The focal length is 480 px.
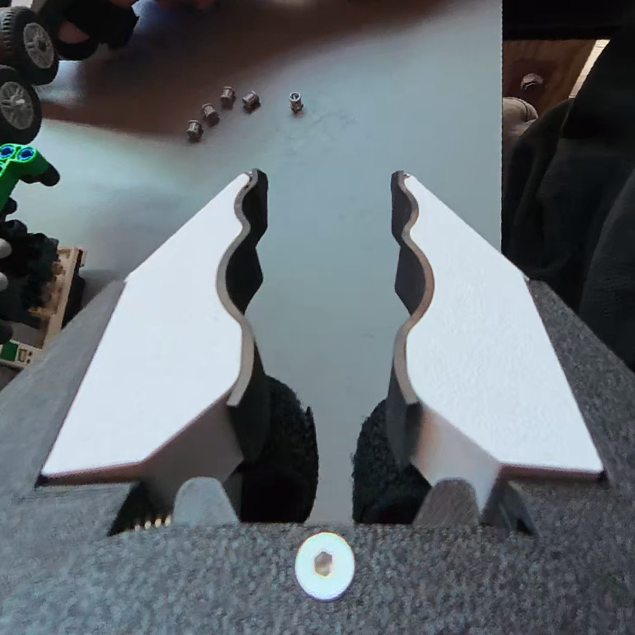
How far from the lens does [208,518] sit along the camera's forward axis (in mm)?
62

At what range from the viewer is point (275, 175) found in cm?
25.0

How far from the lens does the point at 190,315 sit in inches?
3.48

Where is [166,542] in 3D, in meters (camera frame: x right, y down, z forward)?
(-0.016, 0.023, 0.057)

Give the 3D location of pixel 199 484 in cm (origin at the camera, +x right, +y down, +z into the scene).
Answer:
(-1.4, 1.9, 6.5)

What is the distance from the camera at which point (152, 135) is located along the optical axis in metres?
0.27

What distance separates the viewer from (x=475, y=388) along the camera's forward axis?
0.08m

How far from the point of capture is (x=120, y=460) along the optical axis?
0.07m

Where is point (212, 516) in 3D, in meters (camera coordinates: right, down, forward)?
(-0.012, 0.022, 0.063)

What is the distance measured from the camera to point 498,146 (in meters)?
0.24

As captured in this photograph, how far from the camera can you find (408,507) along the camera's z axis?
0.451 feet

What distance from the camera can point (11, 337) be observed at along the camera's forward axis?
165 millimetres
